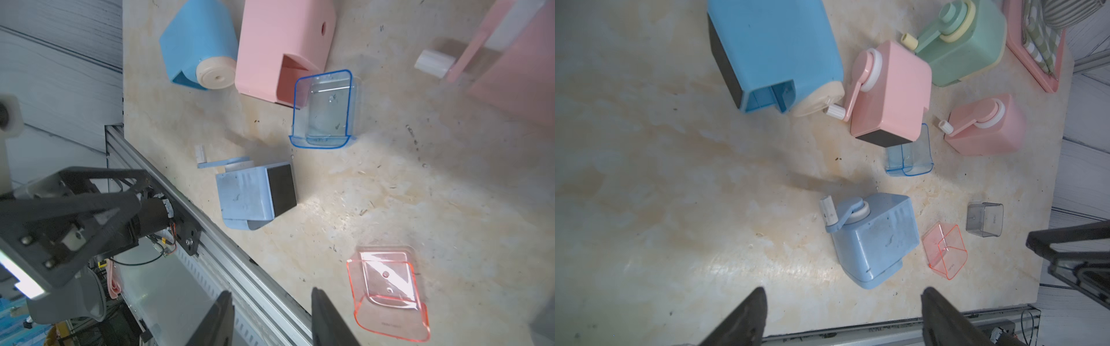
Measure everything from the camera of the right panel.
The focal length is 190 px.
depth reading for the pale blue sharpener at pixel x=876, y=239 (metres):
0.169
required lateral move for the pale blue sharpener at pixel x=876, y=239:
right
